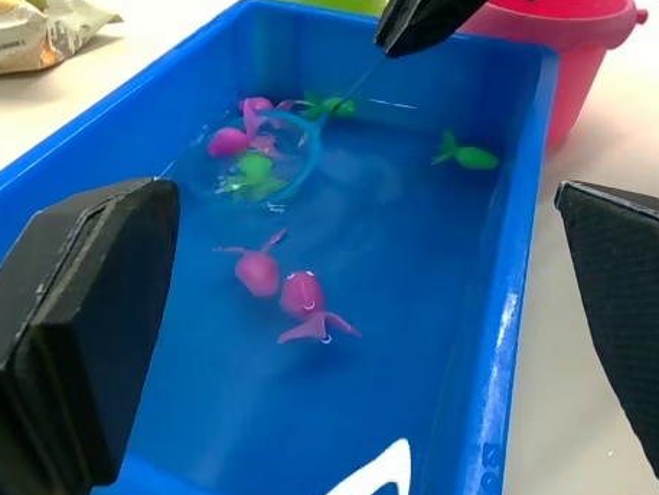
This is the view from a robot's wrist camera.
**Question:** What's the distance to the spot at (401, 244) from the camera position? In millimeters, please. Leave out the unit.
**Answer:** 271

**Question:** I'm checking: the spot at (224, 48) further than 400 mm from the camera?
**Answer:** no

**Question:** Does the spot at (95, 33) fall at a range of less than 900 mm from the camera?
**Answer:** yes

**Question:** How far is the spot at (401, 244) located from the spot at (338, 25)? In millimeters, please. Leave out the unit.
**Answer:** 141

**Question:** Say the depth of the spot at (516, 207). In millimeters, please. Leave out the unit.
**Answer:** 202

